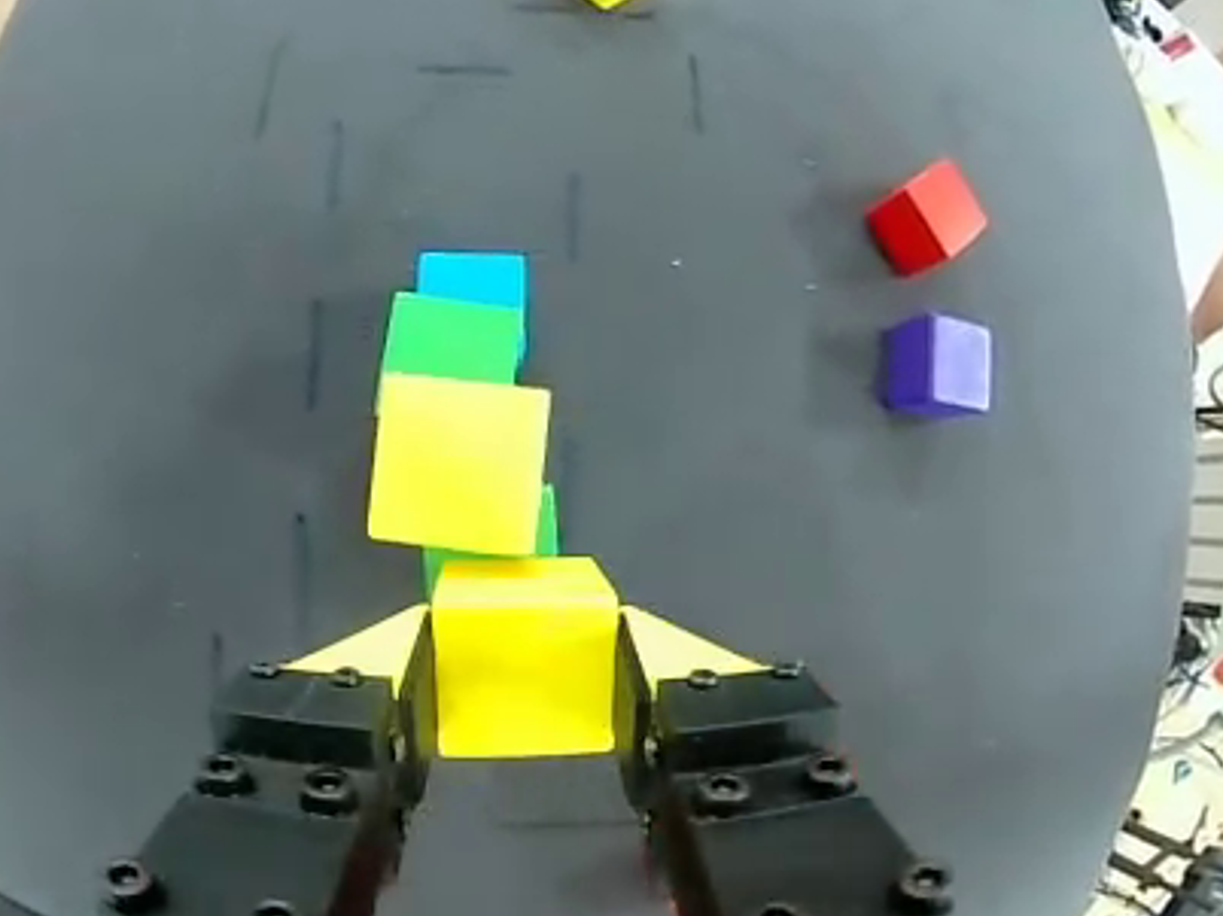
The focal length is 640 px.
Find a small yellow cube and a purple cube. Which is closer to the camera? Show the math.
Small yellow cube: pixel (463, 442), depth ~ 11.3 cm
Purple cube: pixel (935, 357), depth ~ 18.0 cm
Depths: 11.3 < 18.0
Closer: small yellow cube
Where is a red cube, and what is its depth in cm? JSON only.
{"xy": [929, 220], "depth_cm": 18.6}
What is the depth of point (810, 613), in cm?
19.7
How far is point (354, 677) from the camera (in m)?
0.074
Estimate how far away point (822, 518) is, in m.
0.201
